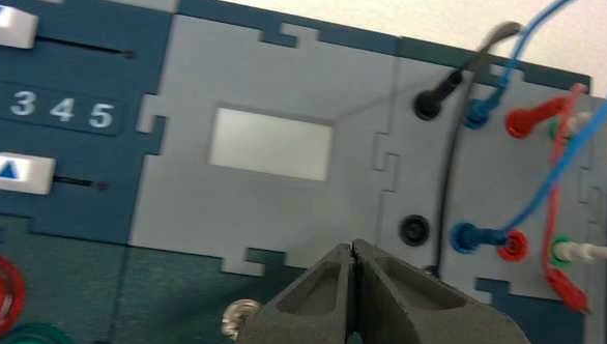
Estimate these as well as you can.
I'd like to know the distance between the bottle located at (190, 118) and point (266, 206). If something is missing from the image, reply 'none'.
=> none
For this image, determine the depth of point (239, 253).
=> Somewhere near 17.7 cm.
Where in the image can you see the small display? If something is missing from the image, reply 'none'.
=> (270, 144)
